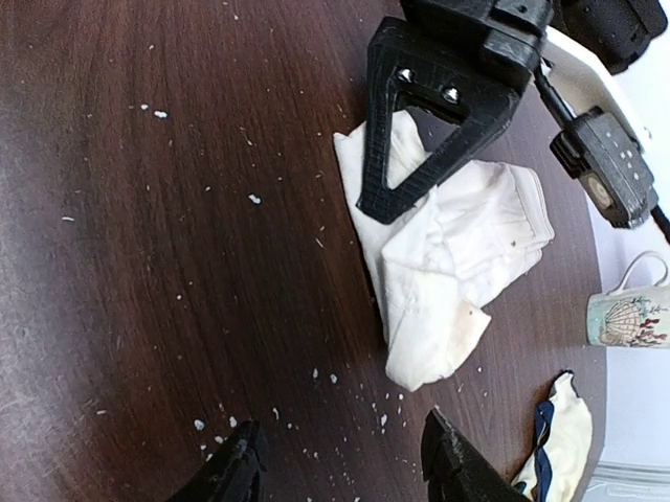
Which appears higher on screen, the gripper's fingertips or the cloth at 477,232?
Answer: The cloth at 477,232
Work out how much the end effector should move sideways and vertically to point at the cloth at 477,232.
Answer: Right by 3.0 in; up by 0.8 in
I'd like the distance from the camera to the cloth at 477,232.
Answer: 7.4 in
